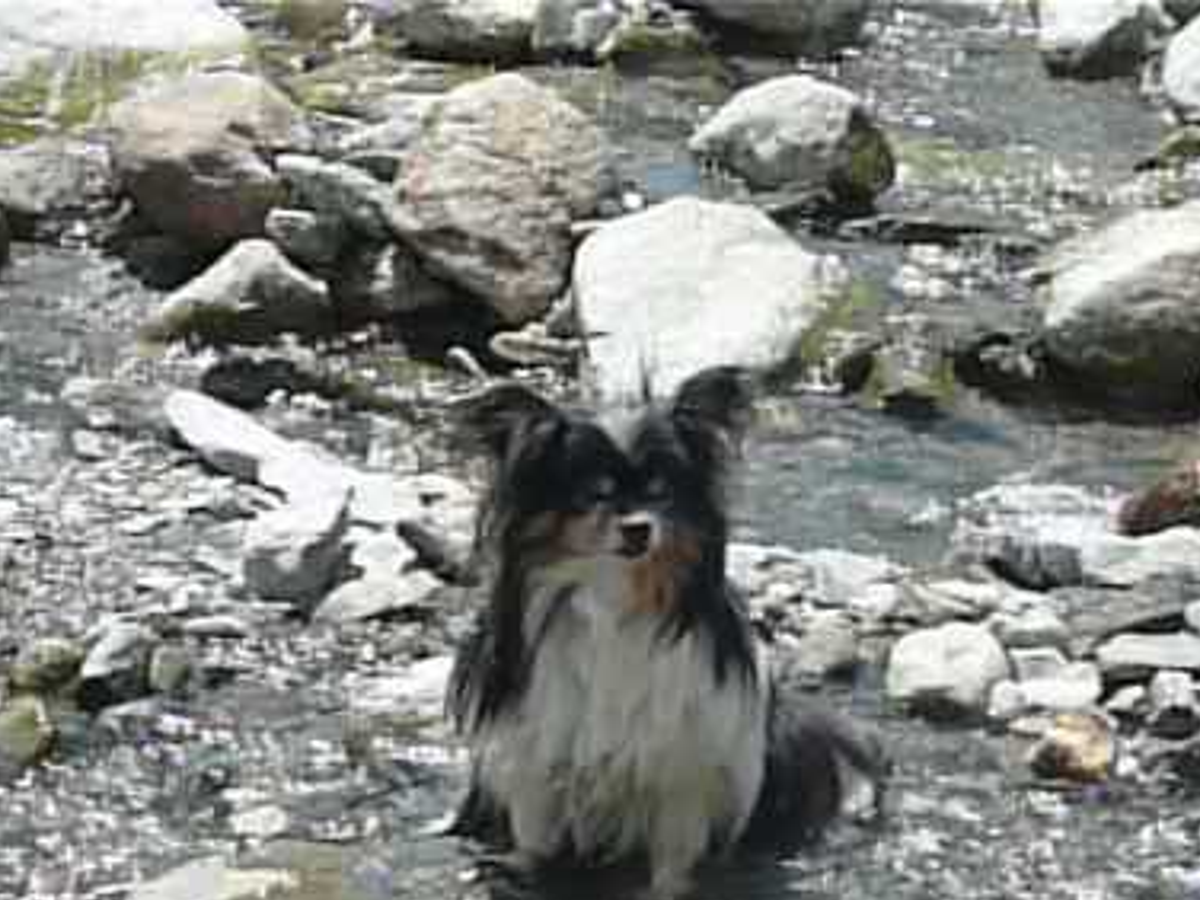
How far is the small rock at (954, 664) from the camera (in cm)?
581.5
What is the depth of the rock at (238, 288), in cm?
580.7
